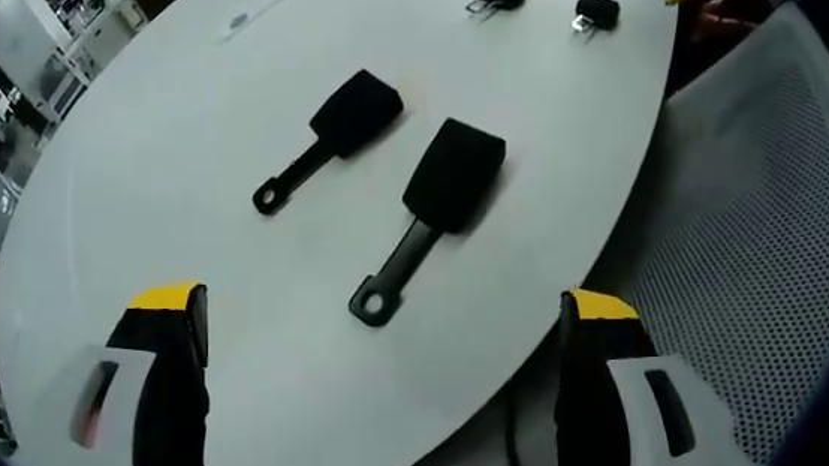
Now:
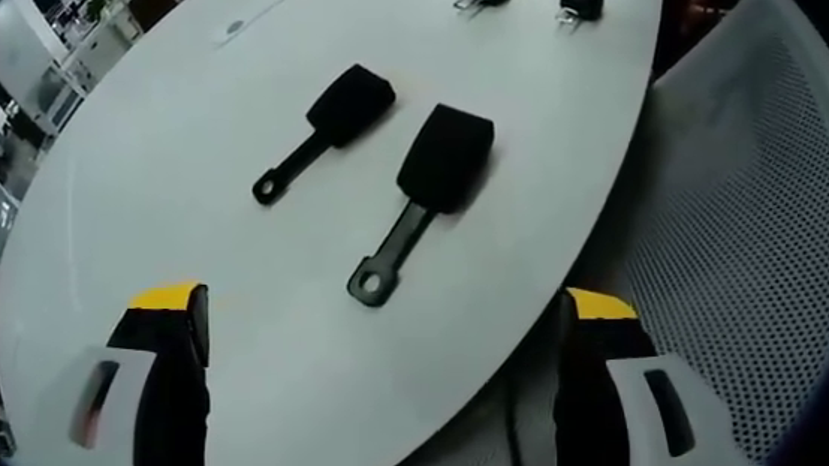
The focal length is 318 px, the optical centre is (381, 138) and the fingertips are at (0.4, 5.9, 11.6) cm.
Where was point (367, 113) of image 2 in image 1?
[373, 122]
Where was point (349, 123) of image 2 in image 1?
[354, 133]
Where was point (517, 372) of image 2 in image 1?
[517, 391]
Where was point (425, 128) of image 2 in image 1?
[434, 144]
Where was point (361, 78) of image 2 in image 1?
[368, 86]
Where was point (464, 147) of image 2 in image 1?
[473, 165]
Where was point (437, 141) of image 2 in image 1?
[446, 158]
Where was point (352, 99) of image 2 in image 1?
[358, 108]
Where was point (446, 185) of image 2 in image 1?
[453, 204]
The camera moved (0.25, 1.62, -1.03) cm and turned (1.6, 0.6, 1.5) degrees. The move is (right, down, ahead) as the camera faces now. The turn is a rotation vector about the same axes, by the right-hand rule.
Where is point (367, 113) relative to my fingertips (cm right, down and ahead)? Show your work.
Match in image 1: (373, 122)
Lens distortion: small
Without the rotation = (373, 122) rotated by (-1.6, -0.6, -1.5) degrees = (369, 131)
Shift in y = 131 - 113 = 18 px
Pixels from centre = 131 - 138 = -7 px
Depth = (focal length × move down - pixels from centre × move ahead) / shift = (318 × 1.62 - (-7) × (-1.03)) / 18 = (515.16 - 7.21) / 18 = 507.95 / 18 = 28.2 cm
Right of the camera = (x - centre x) × depth / focal length = (367 - 381) × 28.2 / 318 = -1.2 cm
Down from the camera = (y - centre y) × depth / focal length = (113 - 138) × 28.2 / 318 = -2.2 cm
Offset = (right, down, depth) - fingertips = (-1.2, -2.2, 28.2) - (0.4, 5.9, 11.6) = (-1.6, -8.1, 16.6) cm
If I closed now, would that point be between the fingertips? no
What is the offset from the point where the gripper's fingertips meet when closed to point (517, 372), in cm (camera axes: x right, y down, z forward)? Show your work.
Match in image 1: (517, 391)
Lens distortion: too large to triangulate
Depth by eye ≈ 14.7 cm
Right of the camera ≈ 8.6 cm
Down from the camera ≈ 14.7 cm
Offset = (right, down, depth) - fingertips = (8.6, 14.7, 14.7) - (0.4, 5.9, 11.6) = (8.2, 8.8, 3.1) cm
If I closed now, would that point be between the fingertips? no
